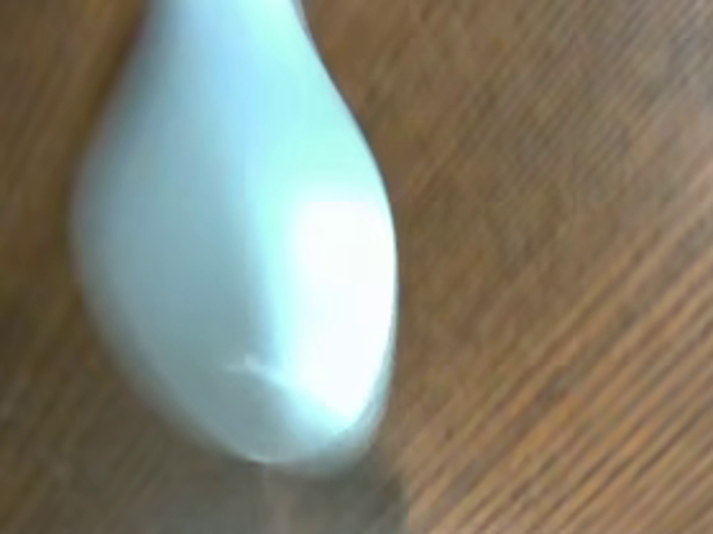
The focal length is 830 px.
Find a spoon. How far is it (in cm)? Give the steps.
Location: (236, 249)
Edges: (83, 173), (376, 173)
Apparent size = 376 - 83 = 293 px
Physical size ~ 3.3 cm
Distance = focal length * physical size / apparent size = 830 * 3.3 / 293 = 9.3 cm
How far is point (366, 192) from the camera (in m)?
0.091
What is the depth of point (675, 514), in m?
0.108
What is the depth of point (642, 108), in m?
0.085
